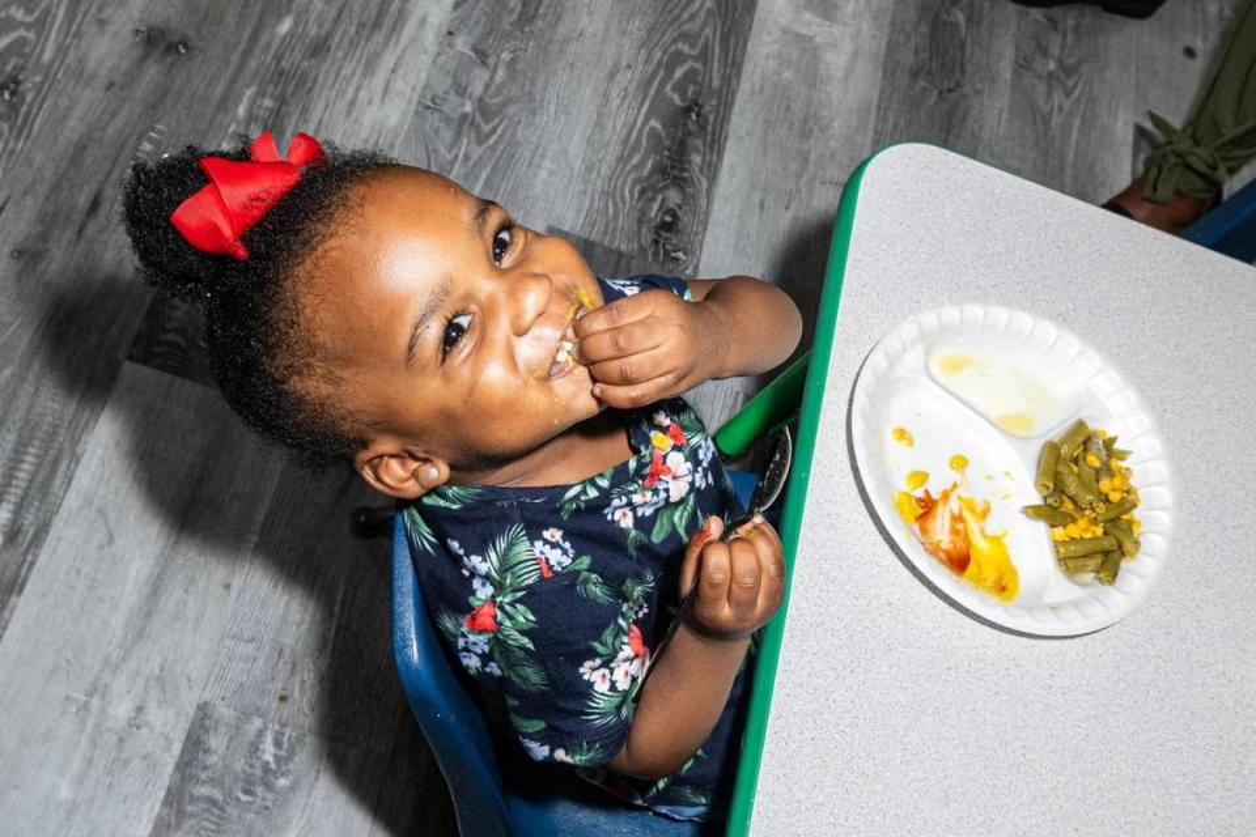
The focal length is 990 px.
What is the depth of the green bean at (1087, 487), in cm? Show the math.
Opposite edges: (1083, 462), (1086, 508)
Real size ≈ 4.0 cm
Size in pixels = √((1086 − 1083)² + (508 − 462)²) = 46 px
Distance = focal length × real size / size in pixels = 990 × 4.0 / 46 = 86.1 cm
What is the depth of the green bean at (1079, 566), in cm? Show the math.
Opposite edges: (1058, 564), (1103, 561)
Real size ≈ 3.9 cm
Size in pixels = √((1103 − 1058)² + (564 − 561)²) = 45 px
Distance = focal length × real size / size in pixels = 990 × 3.9 / 45 = 85.8 cm
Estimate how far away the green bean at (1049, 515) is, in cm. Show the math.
Opposite edges: (1026, 506), (1069, 523)
Real size ≈ 4.1 cm
Size in pixels = √((1069 − 1026)² + (523 − 506)²) = 46 px
Distance = focal length × real size / size in pixels = 990 × 4.1 / 46 = 88.2 cm
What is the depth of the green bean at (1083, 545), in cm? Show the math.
Opposite edges: (1056, 551), (1119, 544)
Real size ≈ 5.4 cm
Size in pixels = √((1119 − 1056)² + (551 − 544)²) = 63 px
Distance = focal length × real size / size in pixels = 990 × 5.4 / 63 = 84.9 cm
